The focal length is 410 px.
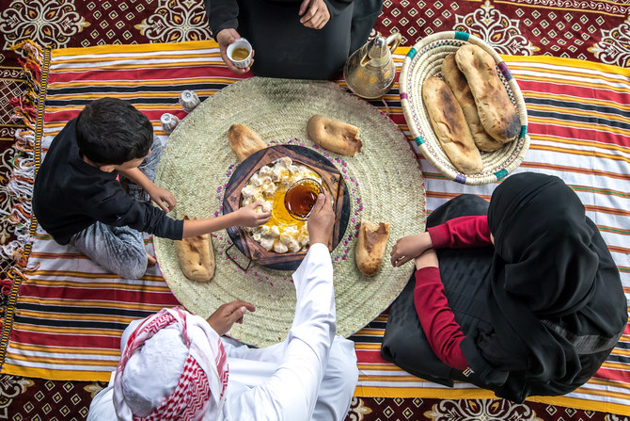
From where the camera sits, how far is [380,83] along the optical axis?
170 cm

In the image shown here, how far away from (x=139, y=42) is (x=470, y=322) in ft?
6.58

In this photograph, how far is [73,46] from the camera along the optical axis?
82.4 inches

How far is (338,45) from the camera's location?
5.68 feet

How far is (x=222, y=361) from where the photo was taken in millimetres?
1062

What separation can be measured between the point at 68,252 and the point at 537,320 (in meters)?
1.86

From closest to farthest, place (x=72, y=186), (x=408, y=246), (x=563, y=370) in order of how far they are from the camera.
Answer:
(x=563, y=370), (x=72, y=186), (x=408, y=246)

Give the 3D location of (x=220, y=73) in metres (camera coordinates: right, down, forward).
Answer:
(-0.45, -0.65, 1.96)

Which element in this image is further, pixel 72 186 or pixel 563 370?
pixel 72 186

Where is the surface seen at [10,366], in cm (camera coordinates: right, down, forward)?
(-133, 68, 179)

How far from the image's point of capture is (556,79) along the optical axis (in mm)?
1997

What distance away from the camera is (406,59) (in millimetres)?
1633

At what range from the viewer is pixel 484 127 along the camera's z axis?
5.38 feet

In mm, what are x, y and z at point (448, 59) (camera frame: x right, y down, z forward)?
(563, -632, 1720)

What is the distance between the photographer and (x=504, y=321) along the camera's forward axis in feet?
3.84

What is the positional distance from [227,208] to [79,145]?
0.55 m

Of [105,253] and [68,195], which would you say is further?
[105,253]

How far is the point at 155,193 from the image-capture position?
1.64m

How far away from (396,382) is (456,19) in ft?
5.94

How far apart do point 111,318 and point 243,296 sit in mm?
633

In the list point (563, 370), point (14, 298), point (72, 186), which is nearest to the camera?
point (563, 370)

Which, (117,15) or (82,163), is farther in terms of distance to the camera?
(117,15)

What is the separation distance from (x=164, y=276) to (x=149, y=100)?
34.4 inches
